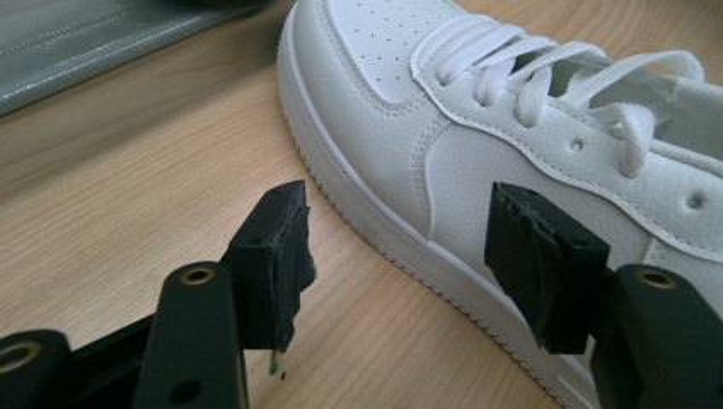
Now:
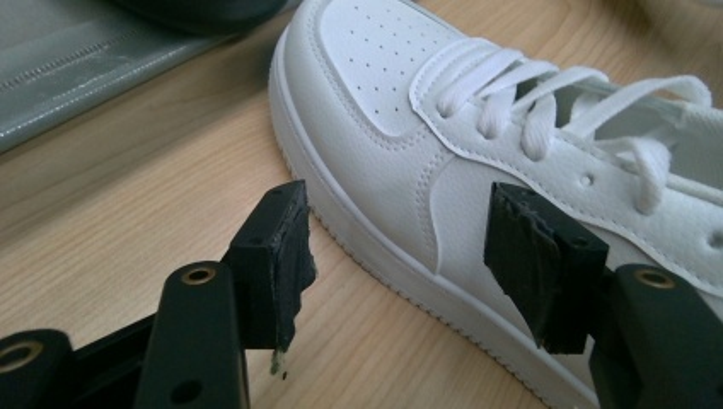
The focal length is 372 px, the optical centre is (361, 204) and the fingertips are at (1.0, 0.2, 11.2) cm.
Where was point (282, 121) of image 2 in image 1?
[288, 91]
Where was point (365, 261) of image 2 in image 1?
[361, 227]
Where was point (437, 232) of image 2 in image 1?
[431, 196]
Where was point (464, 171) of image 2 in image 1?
[460, 137]
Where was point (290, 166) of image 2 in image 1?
[294, 134]
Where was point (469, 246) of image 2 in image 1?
[462, 210]
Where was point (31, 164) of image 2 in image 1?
[48, 120]
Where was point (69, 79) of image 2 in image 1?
[86, 42]
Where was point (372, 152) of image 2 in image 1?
[372, 118]
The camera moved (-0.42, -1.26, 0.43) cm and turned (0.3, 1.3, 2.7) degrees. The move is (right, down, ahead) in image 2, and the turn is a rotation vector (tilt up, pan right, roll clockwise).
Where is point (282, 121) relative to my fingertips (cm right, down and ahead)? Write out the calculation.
Same point in image 1: (288, 91)
Lens distortion: small
With the camera's turn undone = (288, 91) rotated by (-0.3, -1.3, -2.7) degrees = (274, 96)
Parallax in y = 96 − 121 = -25 px
Pixels from centre = 96 − 204 = -108 px
Depth = (focal length × move down − pixels from centre × move ahead) / parallax = (372 × (-1.26) − (-108) × 0.43) / (-25) = (-468.72 − (-46.44)) / (-25) = -422.28 / (-25) = 16.9 cm
Right of the camera = (x − centre x) × depth / focal length = (282 − 361) × 16.9 / 372 = -3.6 cm
Down from the camera = (y − centre y) × depth / focal length = (121 − 204) × 16.9 / 372 = -3.8 cm
Offset = (right, down, depth) − fingertips = (-3.6, -3.8, 16.9) − (1.0, 0.2, 11.2) = (-4.6, -4.0, 5.7) cm
Would the fingertips close on that exact spot? no
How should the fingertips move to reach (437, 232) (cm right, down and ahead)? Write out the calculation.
Same point in image 1: (431, 196)
Lens distortion: small
With the camera's turn undone = (431, 196) rotated by (-0.3, -1.3, -2.7) degrees = (422, 195)
Parallax in y = 195 − 232 = -37 px
Pixels from centre = 195 − 204 = -9 px
Depth = (focal length × move down − pixels from centre × move ahead) / parallax = (372 × (-1.26) − (-9) × 0.43) / (-37) = (-468.72 − (-3.87)) / (-37) = -464.85 / (-37) = 12.6 cm
Right of the camera = (x − centre x) × depth / focal length = (437 − 361) × 12.6 / 372 = 2.6 cm
Down from the camera = (y − centre y) × depth / focal length = (232 − 204) × 12.6 / 372 = 0.9 cm
Offset = (right, down, depth) − fingertips = (2.6, 0.9, 12.6) − (1.0, 0.2, 11.2) = (1.6, 0.7, 1.4) cm
Would the fingertips close on that exact spot? maybe
